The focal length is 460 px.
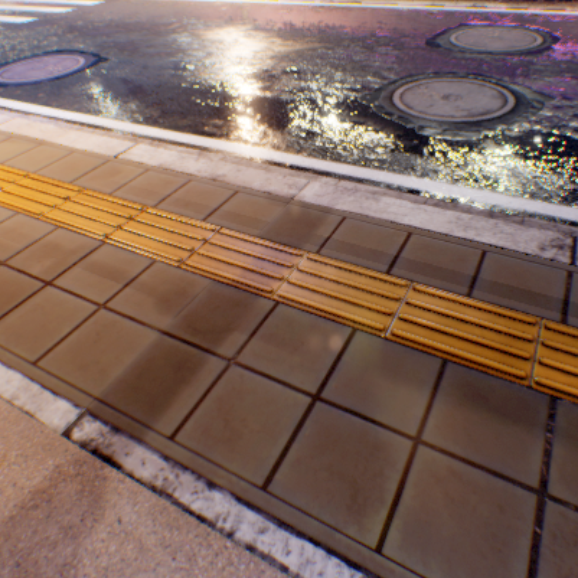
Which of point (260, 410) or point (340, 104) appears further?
point (340, 104)

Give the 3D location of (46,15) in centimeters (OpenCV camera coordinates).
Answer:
(-454, -516, 832)

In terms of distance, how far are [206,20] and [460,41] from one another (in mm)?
4068

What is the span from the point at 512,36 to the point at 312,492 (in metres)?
5.87

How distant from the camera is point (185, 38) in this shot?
6246 mm

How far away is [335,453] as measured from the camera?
145 centimetres

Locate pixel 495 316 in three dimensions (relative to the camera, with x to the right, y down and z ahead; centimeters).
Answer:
(80, 10, 176)

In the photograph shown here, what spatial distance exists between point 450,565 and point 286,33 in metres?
6.42

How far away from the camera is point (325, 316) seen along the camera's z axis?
185 cm

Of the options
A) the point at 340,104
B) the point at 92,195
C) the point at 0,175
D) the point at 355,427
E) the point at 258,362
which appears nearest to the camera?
the point at 355,427

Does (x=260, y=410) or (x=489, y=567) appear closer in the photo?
(x=489, y=567)

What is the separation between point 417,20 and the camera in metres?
6.05

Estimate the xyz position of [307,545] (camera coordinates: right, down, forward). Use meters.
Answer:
(0.05, 0.65, 1.28)

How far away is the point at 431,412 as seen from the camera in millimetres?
1508

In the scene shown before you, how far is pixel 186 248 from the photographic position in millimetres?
2238

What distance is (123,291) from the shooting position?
2.07 meters

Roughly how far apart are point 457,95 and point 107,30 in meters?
5.80

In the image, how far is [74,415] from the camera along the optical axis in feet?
5.37

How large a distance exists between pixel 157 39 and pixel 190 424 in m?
6.38

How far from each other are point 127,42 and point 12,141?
3.77 meters

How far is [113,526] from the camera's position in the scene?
1369mm

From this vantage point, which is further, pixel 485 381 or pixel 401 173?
pixel 401 173

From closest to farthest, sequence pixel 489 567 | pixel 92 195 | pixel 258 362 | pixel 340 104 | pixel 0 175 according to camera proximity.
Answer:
1. pixel 489 567
2. pixel 258 362
3. pixel 92 195
4. pixel 0 175
5. pixel 340 104
